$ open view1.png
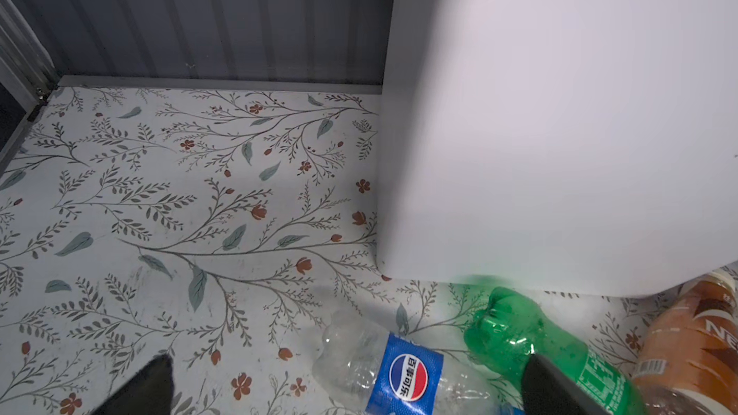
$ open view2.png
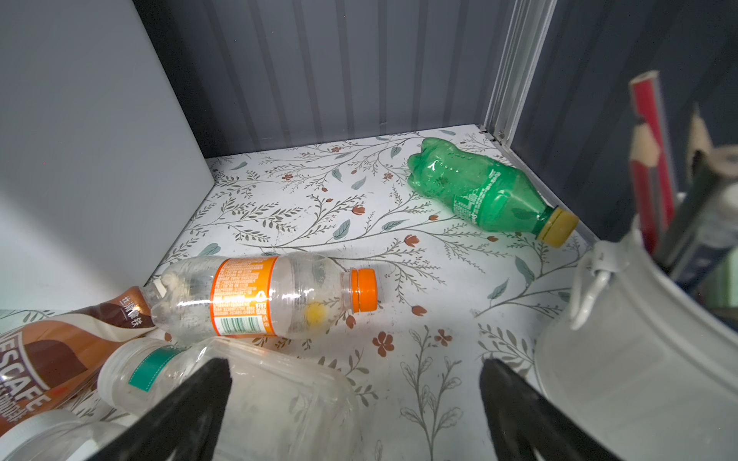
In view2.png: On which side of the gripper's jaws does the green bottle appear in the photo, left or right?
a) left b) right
b
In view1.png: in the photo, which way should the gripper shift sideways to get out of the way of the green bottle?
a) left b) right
a
